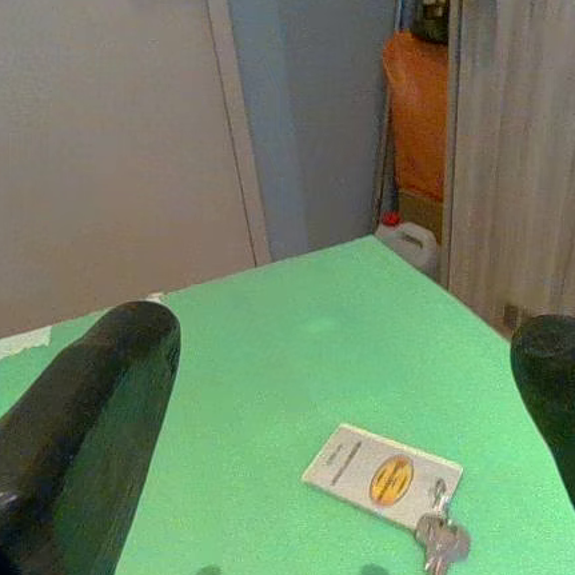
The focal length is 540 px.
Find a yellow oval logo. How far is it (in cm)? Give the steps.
Position in the image: (392, 478)
Endpoints: (375, 472), (407, 489)
Apparent size = √((407 − 375)² + (489 − 472)²) = 36 px
Physical size ≈ 2.0 cm
Depth = focal length × physical size / apparent size = 540 × 2.0 / 36 = 30.0 cm
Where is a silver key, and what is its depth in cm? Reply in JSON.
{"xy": [446, 540], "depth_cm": 27.7}
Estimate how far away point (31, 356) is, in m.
0.469
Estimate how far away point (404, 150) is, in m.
1.093
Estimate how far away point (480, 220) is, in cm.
91.2
